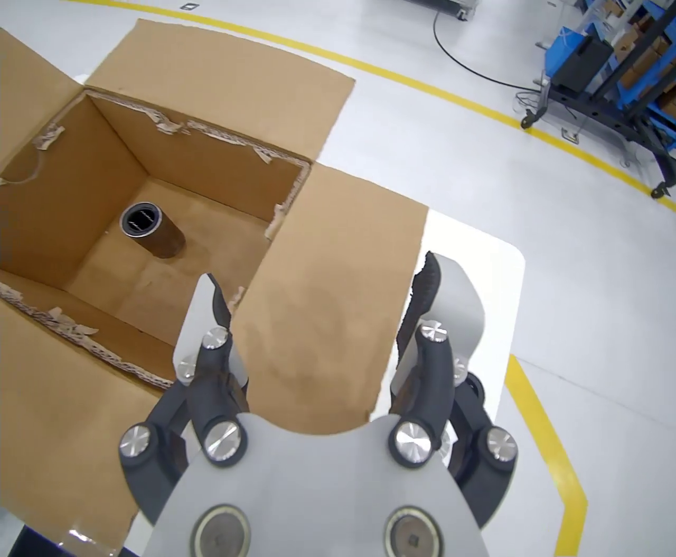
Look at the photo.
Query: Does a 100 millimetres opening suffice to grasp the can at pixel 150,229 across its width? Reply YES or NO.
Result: YES
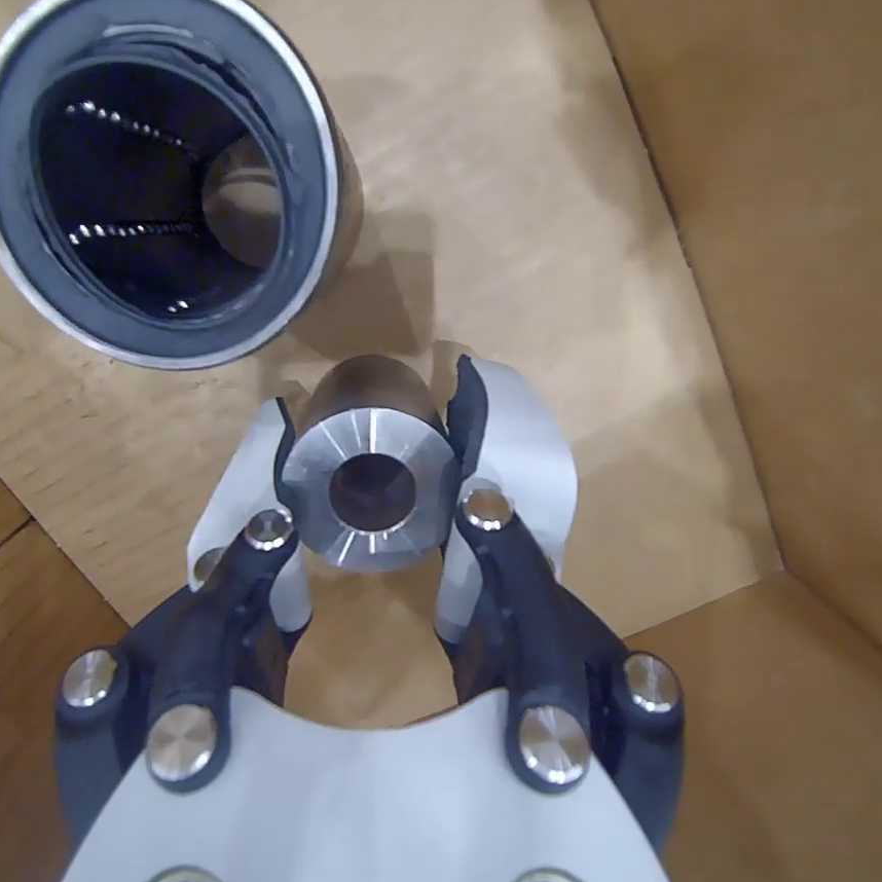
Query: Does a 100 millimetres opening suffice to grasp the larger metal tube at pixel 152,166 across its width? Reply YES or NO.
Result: YES
